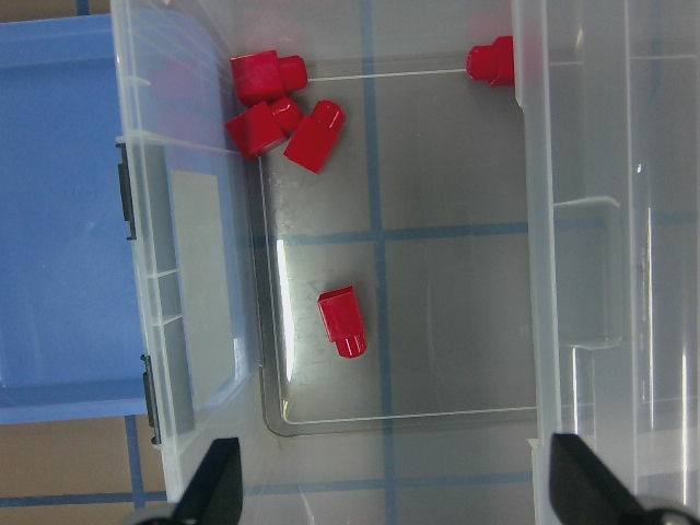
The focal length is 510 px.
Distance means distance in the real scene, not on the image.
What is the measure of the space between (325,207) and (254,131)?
0.280 ft

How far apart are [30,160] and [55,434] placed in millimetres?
248

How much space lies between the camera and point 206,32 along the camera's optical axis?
352 millimetres

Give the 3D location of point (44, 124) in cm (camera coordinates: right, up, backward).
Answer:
(-26.7, 11.7, -43.3)

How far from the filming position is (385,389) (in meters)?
0.460

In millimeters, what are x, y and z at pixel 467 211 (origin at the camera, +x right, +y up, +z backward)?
(93, 43, -439)

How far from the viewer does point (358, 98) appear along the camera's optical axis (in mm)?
422

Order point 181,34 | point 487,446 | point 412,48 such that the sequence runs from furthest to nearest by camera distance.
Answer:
1. point 487,446
2. point 412,48
3. point 181,34

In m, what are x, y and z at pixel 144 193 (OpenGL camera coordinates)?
(-0.114, 0.037, -0.271)

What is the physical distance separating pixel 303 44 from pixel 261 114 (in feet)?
0.201

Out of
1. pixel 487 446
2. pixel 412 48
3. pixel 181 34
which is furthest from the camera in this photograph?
pixel 487 446

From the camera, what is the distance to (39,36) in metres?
0.414

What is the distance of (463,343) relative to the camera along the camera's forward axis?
17.92 inches

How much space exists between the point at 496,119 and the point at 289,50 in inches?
6.97

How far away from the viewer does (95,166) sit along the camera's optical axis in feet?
1.440

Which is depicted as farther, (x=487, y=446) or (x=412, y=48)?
(x=487, y=446)

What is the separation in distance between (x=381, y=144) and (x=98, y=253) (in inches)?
10.40

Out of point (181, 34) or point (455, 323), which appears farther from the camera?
point (455, 323)

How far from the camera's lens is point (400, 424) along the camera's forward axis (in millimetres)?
465

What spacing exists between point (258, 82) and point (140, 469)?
0.363m

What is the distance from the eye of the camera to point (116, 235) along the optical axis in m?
0.448

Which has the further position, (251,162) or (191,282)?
(251,162)

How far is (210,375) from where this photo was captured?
1.121 ft
